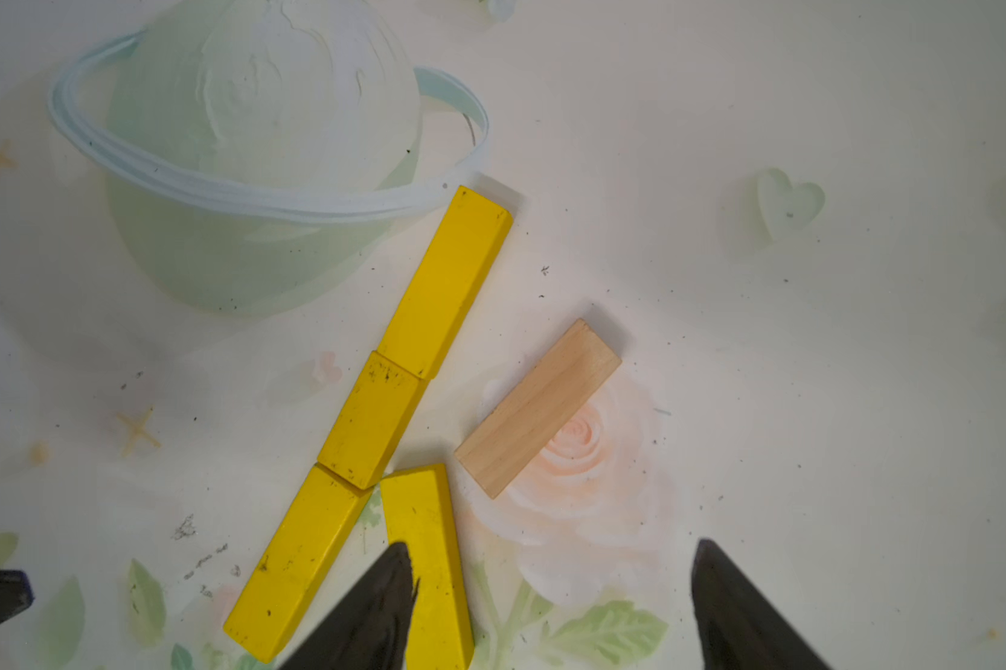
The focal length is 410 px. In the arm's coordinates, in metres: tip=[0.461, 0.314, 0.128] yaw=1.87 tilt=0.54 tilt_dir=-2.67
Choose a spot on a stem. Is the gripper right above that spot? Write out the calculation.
Stem: pixel (514, 616)
Going straight down, the gripper lands at: (576, 443)
Error right in the image ≈ -0.032 m
Error up in the image ≈ -0.083 m
Image right, in the arm's axes = (cos(yaw), sin(yaw)) = (cos(1.87), sin(1.87)) = (-0.295, 0.956)
Image up, in the arm's axes = (-sin(yaw), cos(yaw)) = (-0.956, -0.295)
Move = error right * image right + error up * image up = -0.032 * (-0.295, 0.956) + (-0.083) * (-0.956, -0.295) = (0.089, -0.006) m
Target = tip + move = (0.461, 0.314) + (0.089, -0.006) = (0.550, 0.308) m
Distance to move = sqrt(0.089^2 + (-0.006)^2) = 0.089 m
Lined up (within 0.02 m)? 0.089 >= 0.02, so no
